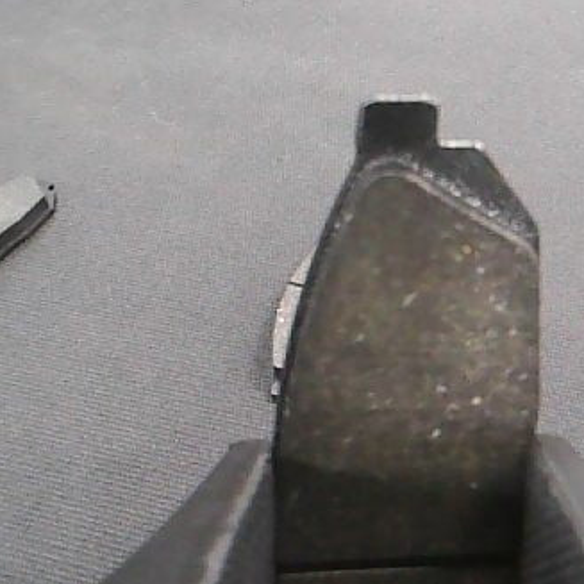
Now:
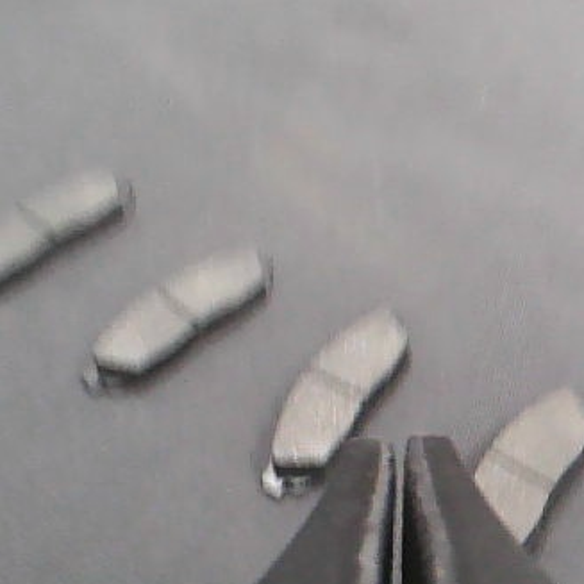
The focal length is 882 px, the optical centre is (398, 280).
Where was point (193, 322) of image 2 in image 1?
out of view
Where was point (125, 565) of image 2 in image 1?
out of view
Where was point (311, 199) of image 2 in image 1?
[81, 118]
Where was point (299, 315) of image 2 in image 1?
[88, 219]
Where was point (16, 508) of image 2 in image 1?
out of view
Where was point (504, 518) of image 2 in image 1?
hidden
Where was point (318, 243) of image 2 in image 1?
[96, 154]
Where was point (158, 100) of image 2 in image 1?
out of view
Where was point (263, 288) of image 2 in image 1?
[46, 204]
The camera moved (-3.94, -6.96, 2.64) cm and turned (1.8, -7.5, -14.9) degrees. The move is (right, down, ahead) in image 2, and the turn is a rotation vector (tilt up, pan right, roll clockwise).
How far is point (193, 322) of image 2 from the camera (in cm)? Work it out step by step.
Match in image 1: out of view, so can't triangulate
Depth by eye ≈ 44.5 cm
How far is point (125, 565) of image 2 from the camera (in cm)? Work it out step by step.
Match in image 1: out of view, so can't triangulate
Depth by eye ≈ 36.5 cm
